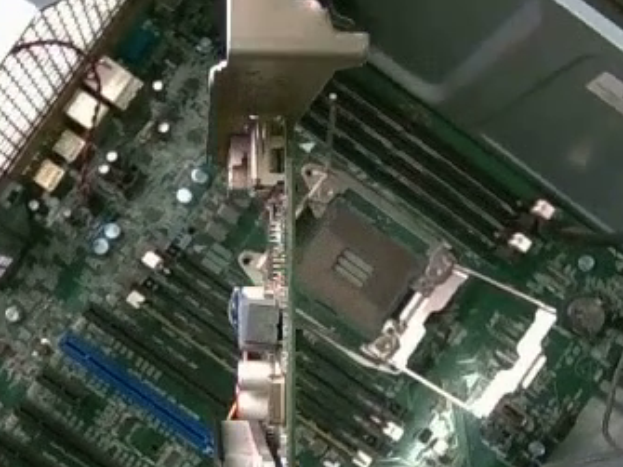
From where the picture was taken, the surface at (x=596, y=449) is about 16 inches away.
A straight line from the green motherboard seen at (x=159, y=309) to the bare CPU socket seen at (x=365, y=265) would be 4 inches long.
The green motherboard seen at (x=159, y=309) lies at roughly 14 inches from the camera.
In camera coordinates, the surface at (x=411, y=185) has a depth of 16 inches.
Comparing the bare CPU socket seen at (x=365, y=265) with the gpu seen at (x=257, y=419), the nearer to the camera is the gpu.
